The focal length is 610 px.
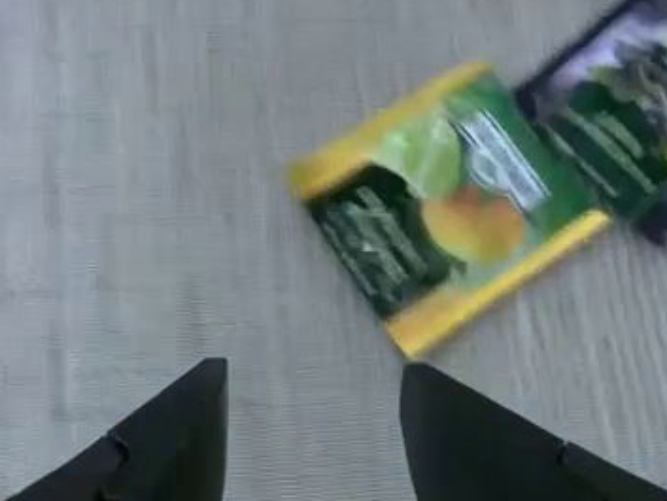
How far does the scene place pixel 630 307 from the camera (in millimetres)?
187

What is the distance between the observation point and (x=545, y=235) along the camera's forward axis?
18.8 centimetres

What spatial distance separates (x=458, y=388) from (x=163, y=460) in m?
0.05

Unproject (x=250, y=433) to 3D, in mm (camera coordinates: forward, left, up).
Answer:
(160, 22, -49)

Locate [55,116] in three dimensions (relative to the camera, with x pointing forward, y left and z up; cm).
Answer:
(17.8, 8.3, 4.0)

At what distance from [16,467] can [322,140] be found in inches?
4.95

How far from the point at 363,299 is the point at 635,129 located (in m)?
0.10

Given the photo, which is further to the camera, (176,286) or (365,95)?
(365,95)

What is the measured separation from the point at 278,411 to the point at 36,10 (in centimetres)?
14.4

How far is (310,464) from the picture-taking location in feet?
0.53

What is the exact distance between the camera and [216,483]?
88 millimetres

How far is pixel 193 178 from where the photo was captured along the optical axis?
179mm

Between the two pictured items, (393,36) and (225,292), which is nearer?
(225,292)

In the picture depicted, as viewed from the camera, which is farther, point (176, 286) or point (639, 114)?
point (639, 114)

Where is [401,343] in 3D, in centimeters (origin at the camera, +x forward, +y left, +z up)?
(17.2, -1.8, -2.6)

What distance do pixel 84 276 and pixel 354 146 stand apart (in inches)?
3.45

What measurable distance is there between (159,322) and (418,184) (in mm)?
86

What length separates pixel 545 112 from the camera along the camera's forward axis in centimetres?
20.1

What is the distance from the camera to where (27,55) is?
0.598ft

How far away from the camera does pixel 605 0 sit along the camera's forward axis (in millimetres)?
218

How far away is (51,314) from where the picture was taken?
0.529 ft
